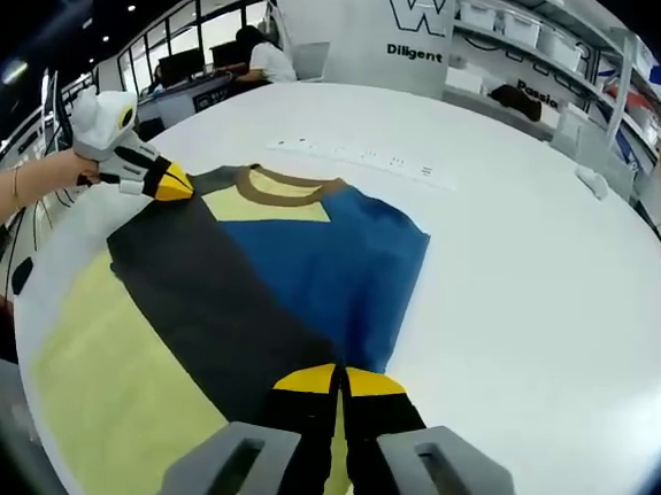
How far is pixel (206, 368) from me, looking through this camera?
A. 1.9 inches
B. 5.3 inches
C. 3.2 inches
B.
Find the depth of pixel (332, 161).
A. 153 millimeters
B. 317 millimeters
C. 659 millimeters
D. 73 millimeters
B.
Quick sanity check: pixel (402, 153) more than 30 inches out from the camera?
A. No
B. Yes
A.
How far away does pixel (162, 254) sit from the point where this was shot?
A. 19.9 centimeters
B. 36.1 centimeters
A.
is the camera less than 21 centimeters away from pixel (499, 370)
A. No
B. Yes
B.
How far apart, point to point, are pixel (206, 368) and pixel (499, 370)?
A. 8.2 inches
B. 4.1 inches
A.
